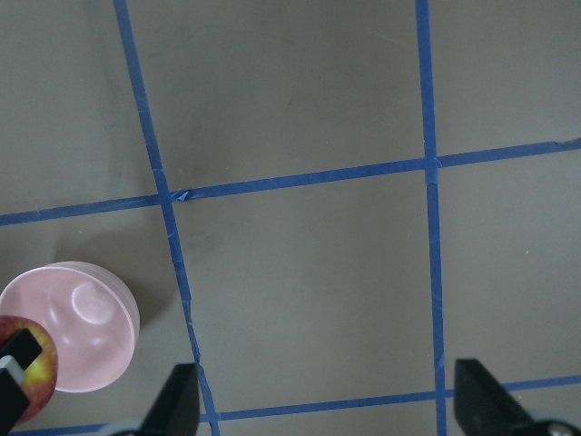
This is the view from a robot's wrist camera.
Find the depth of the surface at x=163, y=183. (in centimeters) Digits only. 37.6
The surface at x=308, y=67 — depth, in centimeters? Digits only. 34.7
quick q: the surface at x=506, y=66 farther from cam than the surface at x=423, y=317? No.
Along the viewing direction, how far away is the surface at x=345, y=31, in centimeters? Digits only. 33.9
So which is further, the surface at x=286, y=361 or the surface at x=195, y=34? surface at x=286, y=361
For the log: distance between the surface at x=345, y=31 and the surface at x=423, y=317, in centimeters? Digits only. 26.8
